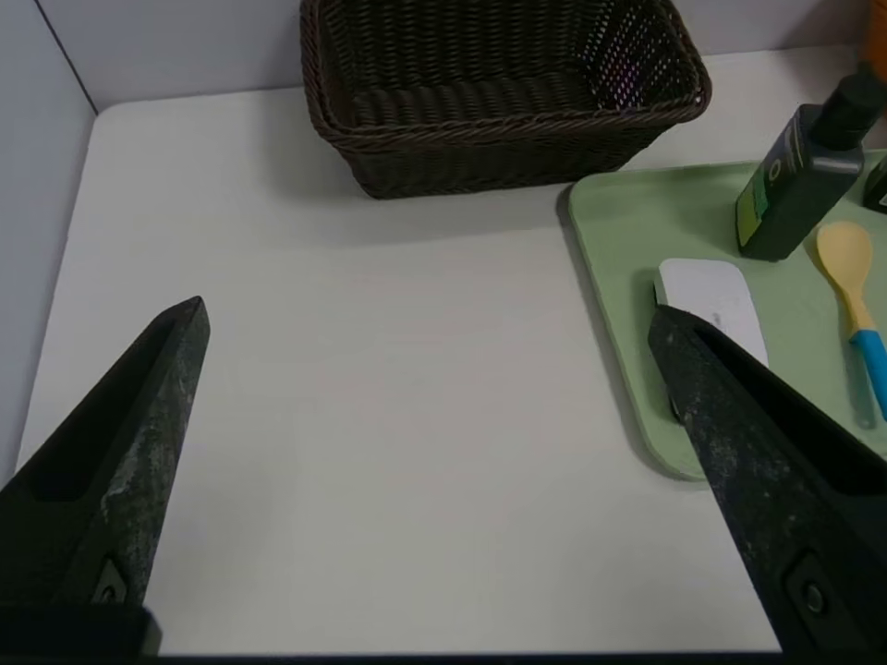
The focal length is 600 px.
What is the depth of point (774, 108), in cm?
55.8
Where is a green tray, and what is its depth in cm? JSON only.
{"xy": [653, 215], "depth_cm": 48.6}
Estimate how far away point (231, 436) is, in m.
0.408
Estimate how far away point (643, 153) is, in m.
0.525
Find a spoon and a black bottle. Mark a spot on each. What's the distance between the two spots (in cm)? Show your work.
Spoon: at (842, 241), depth ≈ 45.6 cm
Black bottle: at (813, 164), depth ≈ 38.5 cm
Offset across the image ≈ 8.3 cm
Depth offset = 45.6 − 38.5 = 7.1 cm
Distance = √(offset across the image² + depth offset²) = √(8.3² + 7.1²) = 10.9 cm
